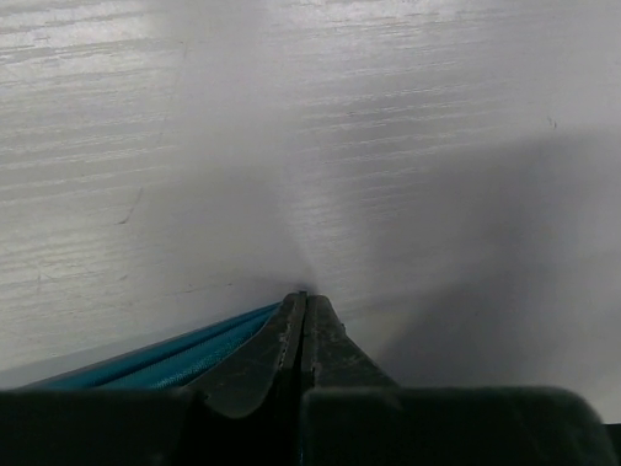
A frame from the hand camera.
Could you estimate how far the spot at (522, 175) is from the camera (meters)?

0.15 m

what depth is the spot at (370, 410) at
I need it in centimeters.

3 cm

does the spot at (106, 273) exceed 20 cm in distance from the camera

Nope

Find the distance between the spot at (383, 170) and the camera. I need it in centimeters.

14 cm

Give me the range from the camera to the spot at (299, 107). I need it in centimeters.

13 cm

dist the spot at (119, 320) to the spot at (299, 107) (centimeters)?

8 cm

